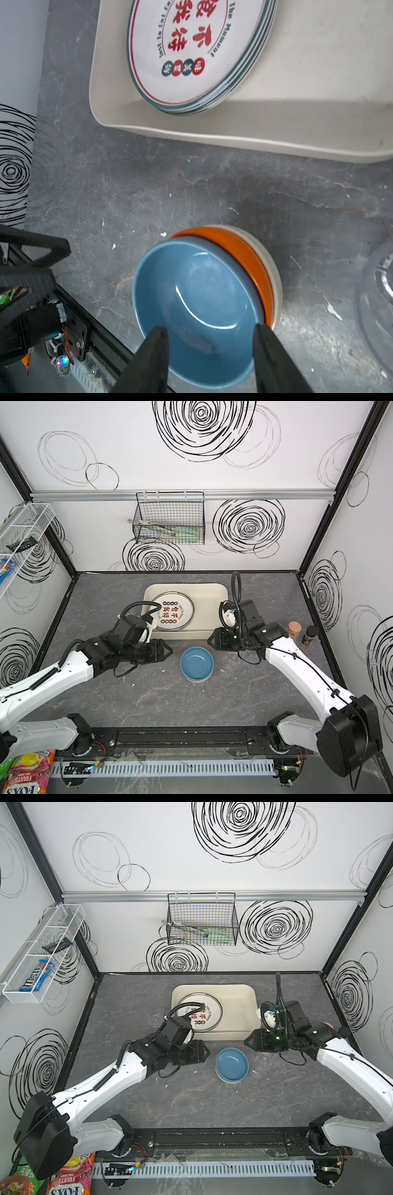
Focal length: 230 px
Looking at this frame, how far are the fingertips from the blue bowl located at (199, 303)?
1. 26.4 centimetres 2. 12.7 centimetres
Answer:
2
